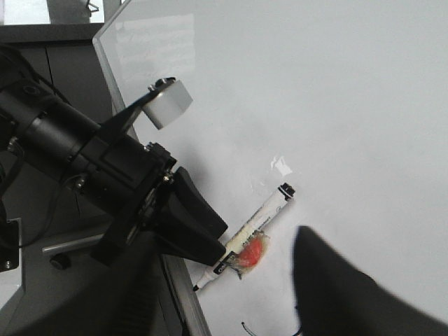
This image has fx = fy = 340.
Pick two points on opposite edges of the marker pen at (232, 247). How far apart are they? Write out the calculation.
Actual span ≈ 14.3 cm
Endpoints: (193, 290), (290, 186)
Span in pixels = √((290 − 193)² + (290 − 186)²) = 142 px
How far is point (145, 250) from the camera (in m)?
0.094
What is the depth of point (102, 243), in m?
0.229
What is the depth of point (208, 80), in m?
0.478
